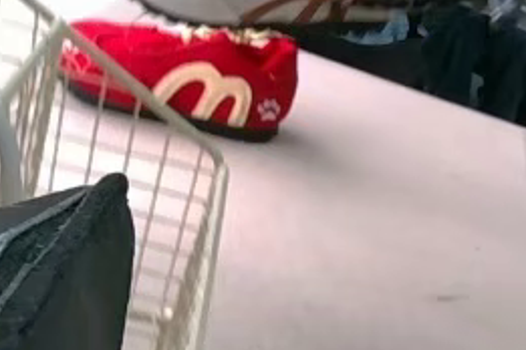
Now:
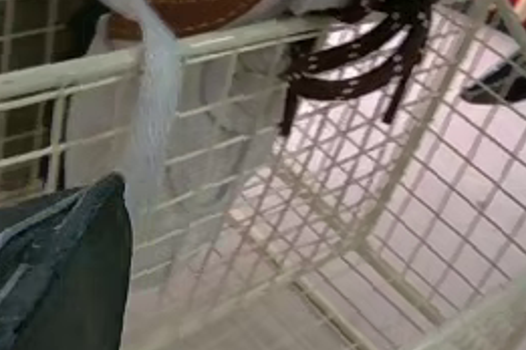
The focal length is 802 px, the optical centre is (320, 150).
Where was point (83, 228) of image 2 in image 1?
on the gripper
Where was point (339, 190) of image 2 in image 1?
out of view
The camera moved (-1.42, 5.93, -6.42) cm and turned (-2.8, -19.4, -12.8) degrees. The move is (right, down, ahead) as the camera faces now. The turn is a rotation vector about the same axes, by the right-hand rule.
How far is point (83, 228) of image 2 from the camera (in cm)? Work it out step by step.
Same point in image 1: it moves with the camera, so can't triangulate
Estimated depth ≈ 8.0 cm
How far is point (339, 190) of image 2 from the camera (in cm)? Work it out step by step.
Same point in image 1: out of view, so can't triangulate
Estimated depth ≈ 34.5 cm
